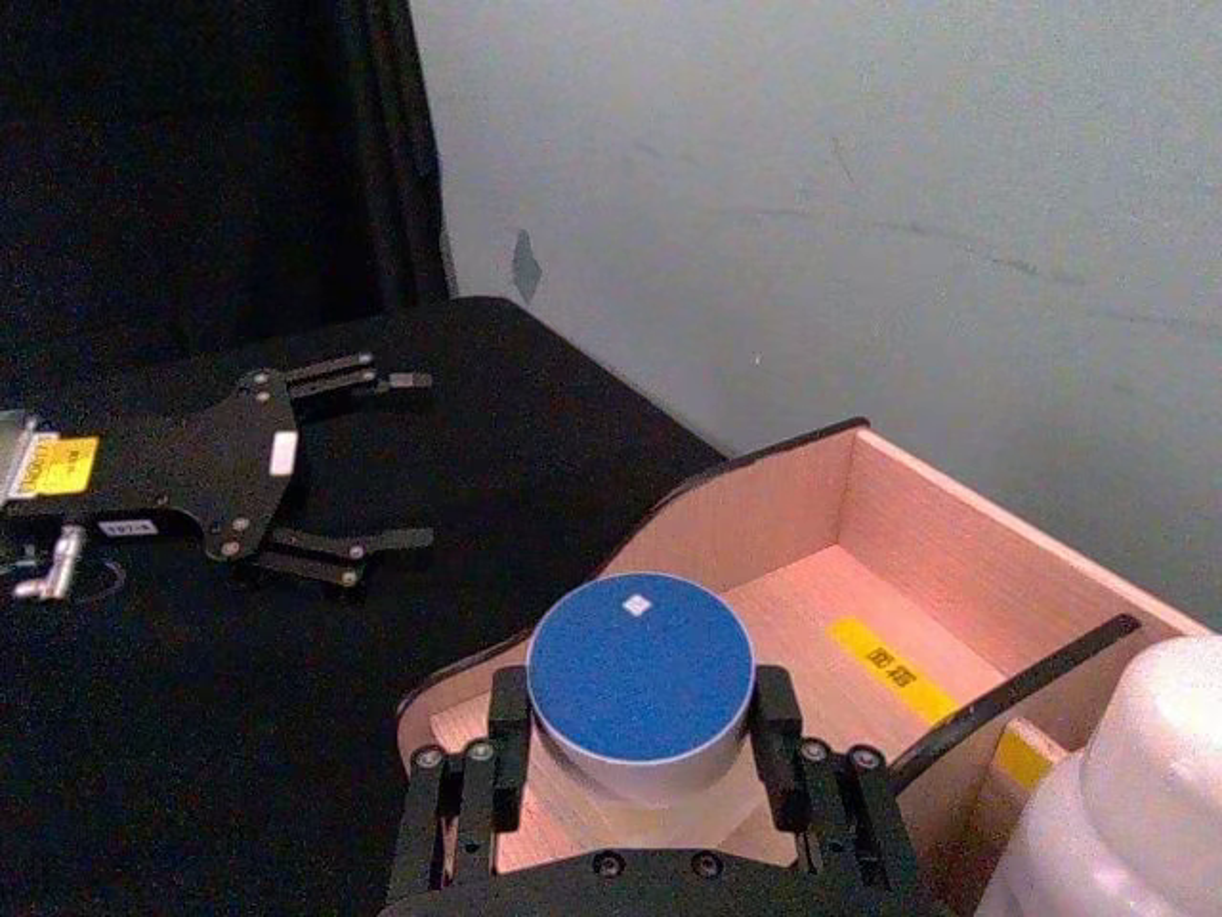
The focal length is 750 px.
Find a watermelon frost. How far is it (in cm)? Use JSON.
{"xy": [640, 684], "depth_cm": 15.0}
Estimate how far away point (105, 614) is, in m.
0.408
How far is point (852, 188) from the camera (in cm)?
36.0
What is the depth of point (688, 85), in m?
0.438
